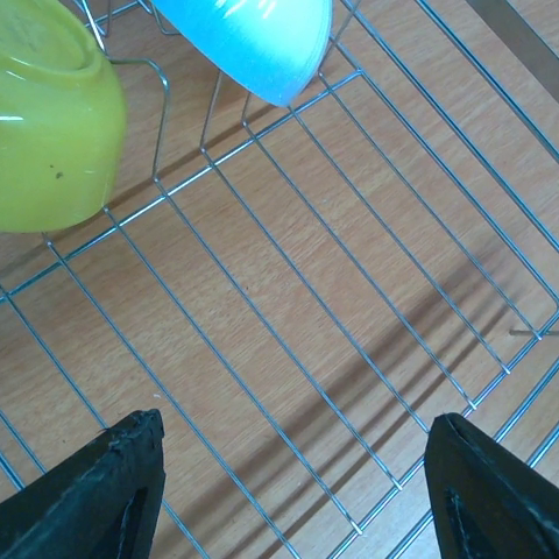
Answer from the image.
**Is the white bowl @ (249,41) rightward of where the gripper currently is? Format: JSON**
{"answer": false}

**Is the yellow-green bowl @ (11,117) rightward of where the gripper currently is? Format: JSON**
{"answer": false}

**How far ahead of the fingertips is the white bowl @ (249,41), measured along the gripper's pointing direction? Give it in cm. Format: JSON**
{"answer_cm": 14.1}

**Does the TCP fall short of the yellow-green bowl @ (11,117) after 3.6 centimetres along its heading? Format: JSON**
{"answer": true}

